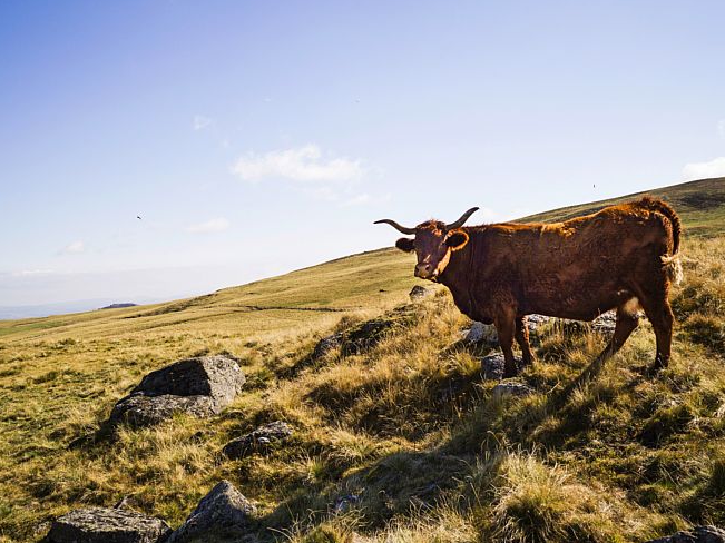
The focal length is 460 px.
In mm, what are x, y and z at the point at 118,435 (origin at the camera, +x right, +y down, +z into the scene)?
(-5718, 3840, 10404)

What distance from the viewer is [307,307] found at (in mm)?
44755

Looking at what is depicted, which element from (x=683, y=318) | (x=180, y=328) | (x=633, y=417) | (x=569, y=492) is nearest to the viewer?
(x=569, y=492)

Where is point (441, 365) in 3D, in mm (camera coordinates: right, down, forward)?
(1624, 1972, 9729)

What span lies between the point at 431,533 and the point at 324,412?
5.14 m

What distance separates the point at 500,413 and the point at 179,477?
5872mm

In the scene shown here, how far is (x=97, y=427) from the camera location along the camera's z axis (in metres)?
11.7

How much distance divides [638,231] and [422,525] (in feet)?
17.8

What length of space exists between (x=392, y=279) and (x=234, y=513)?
158ft

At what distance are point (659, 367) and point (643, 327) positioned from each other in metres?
2.55

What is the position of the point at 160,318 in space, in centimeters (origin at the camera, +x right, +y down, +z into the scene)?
(-2289, 537, 5032)

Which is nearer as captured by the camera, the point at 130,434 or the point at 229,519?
the point at 229,519

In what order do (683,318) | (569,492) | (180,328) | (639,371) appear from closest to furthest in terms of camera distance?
(569,492), (639,371), (683,318), (180,328)

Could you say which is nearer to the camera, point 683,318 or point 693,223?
point 683,318

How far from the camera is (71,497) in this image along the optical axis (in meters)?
8.64

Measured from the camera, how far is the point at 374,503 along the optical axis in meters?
5.84

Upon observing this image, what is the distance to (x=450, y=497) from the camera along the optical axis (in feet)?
17.9

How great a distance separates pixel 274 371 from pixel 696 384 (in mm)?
10930

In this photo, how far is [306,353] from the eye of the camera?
1518 cm

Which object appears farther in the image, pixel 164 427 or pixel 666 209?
pixel 164 427

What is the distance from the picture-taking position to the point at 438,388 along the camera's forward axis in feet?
29.7

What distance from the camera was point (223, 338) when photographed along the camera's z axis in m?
23.9

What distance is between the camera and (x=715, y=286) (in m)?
9.83
